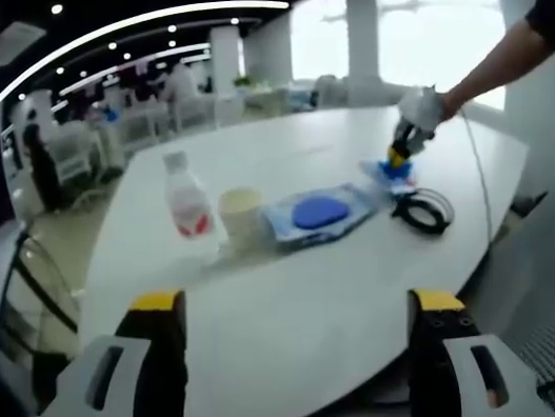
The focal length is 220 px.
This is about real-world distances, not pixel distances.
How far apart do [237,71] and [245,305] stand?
5.95 metres

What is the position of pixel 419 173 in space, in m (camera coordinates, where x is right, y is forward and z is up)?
(0.387, 0.519, 0.094)

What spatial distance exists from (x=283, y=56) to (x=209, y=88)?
2197 millimetres

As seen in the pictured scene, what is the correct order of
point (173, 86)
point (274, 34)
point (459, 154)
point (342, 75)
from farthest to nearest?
point (274, 34) > point (342, 75) > point (173, 86) > point (459, 154)

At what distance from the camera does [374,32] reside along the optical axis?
6.888 ft

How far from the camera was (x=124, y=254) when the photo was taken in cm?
35.3

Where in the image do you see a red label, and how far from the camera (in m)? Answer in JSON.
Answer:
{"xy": [193, 226], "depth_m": 0.283}

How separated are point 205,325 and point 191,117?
2.38m

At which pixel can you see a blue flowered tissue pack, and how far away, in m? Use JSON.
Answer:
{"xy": [390, 177], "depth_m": 0.443}

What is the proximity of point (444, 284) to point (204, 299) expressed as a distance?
336mm

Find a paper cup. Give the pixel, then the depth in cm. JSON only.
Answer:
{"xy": [240, 216], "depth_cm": 30.5}

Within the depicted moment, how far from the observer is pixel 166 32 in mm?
3538

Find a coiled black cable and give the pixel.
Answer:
(419, 211)

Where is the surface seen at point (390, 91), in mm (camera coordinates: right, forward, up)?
(1435, 2335, 1514)

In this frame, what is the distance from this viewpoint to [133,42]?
3.35 meters

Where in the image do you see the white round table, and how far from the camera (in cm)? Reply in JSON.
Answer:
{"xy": [295, 290], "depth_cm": 27.9}

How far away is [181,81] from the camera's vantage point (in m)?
2.12

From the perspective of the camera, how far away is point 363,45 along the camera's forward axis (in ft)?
7.74

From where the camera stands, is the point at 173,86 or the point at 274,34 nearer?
the point at 173,86

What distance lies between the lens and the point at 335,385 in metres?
0.17

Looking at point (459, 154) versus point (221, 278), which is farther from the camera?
point (459, 154)

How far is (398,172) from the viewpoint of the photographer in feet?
1.42
